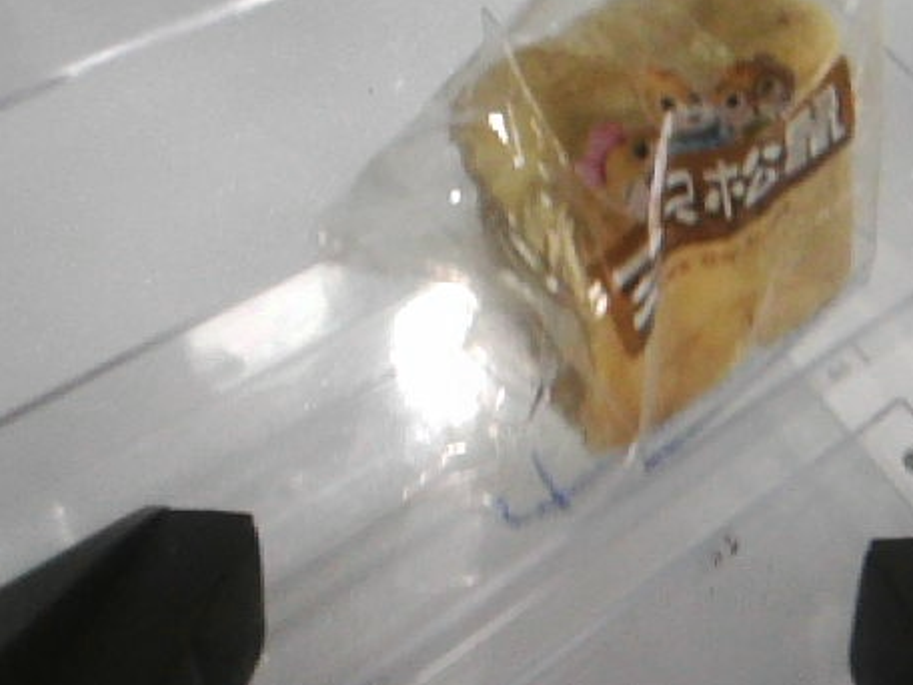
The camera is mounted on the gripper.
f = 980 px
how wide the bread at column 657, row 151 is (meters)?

0.066 m

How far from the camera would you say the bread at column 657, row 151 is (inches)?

6.2 in

